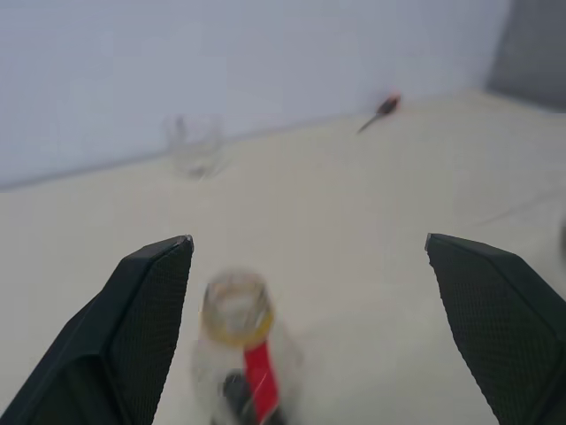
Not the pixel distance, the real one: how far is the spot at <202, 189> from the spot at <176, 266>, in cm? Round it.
roughly 43 cm
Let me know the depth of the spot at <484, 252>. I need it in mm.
78 mm.
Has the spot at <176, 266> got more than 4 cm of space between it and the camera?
yes
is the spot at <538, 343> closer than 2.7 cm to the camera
no
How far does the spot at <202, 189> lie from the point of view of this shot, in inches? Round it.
20 in or so.
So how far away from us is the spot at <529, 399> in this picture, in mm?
It's about 64 mm away.
